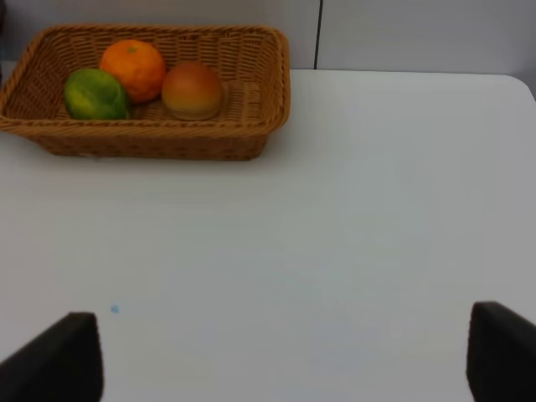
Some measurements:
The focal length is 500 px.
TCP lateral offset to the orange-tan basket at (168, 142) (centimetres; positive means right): -10.3
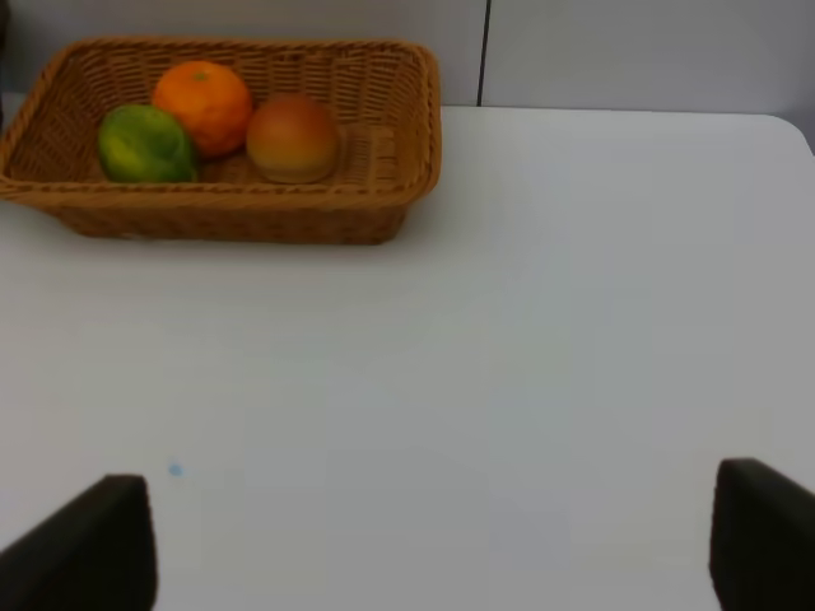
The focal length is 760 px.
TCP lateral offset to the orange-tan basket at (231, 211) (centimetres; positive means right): -11.8
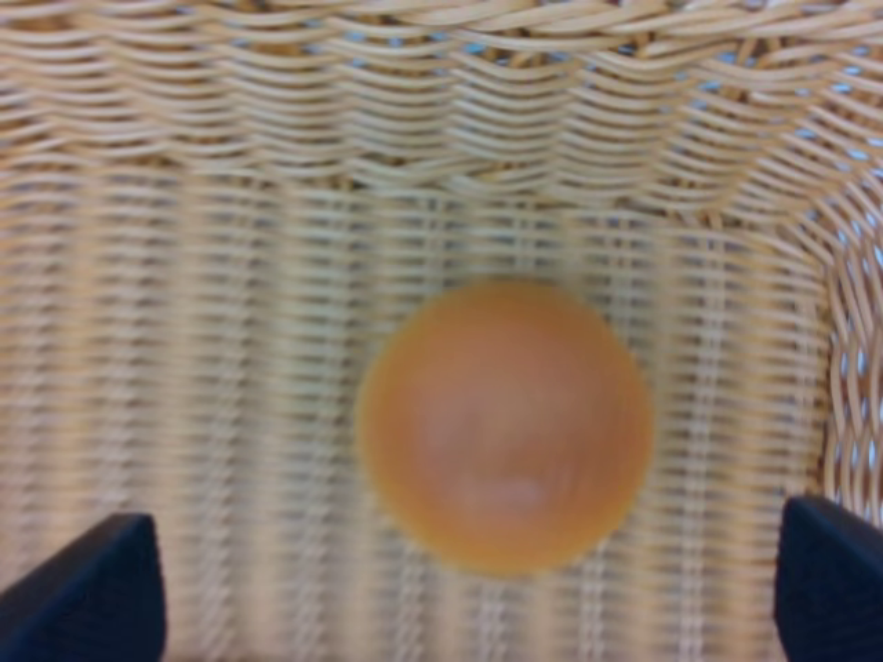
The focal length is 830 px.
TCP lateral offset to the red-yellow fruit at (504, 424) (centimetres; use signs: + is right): 0.9
